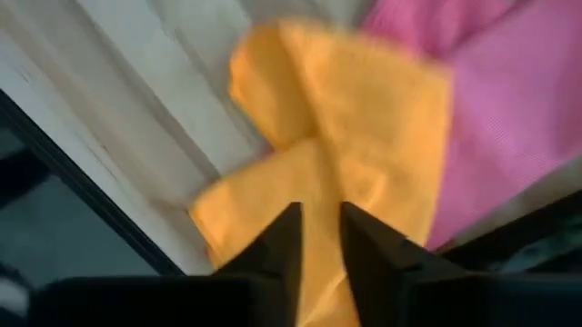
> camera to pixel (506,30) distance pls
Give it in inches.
about 7.3 in
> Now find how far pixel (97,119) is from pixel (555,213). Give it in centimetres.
about 36.2 cm
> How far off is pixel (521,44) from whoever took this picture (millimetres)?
about 187 mm
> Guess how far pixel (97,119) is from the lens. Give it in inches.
about 8.8 in
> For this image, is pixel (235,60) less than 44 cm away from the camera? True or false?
true
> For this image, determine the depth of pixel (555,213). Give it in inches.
about 9.0 in
